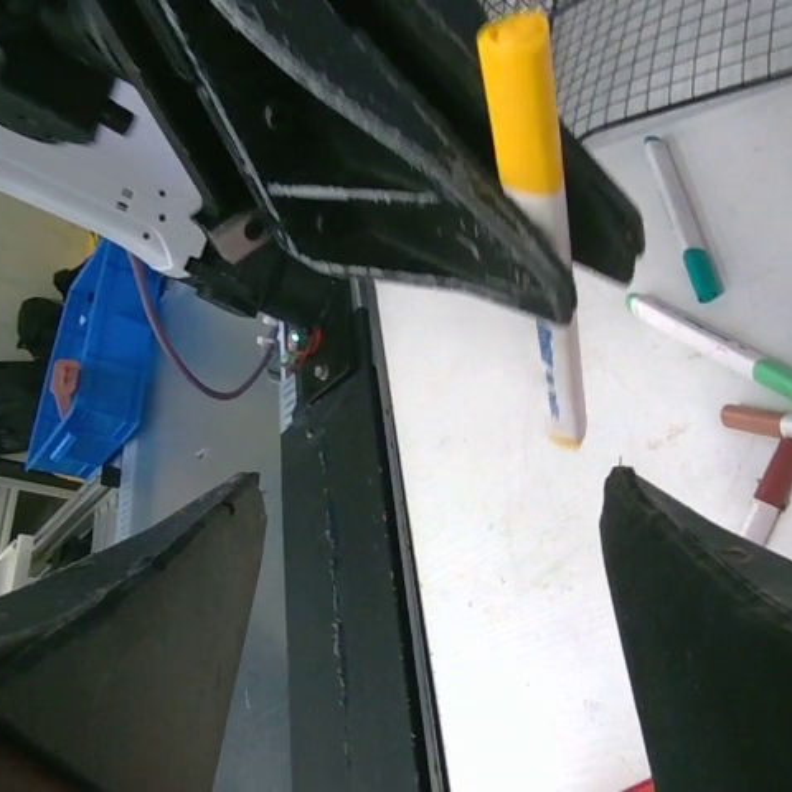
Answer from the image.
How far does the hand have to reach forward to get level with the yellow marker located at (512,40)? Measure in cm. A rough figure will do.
4
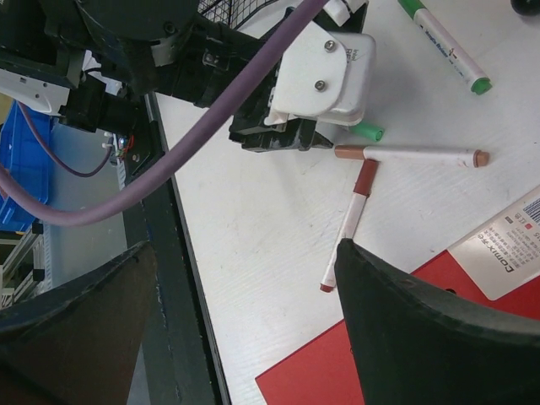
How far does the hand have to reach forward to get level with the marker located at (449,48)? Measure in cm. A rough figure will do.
19
